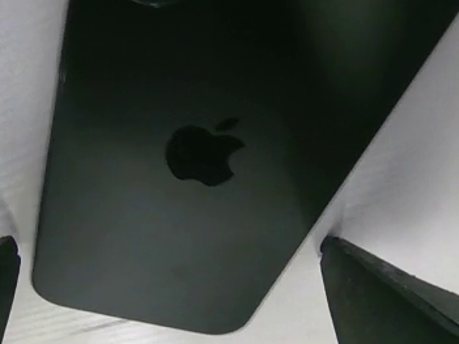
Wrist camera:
The straight-line distance between the gripper tips and the phone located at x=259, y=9 is 2.9 inches.
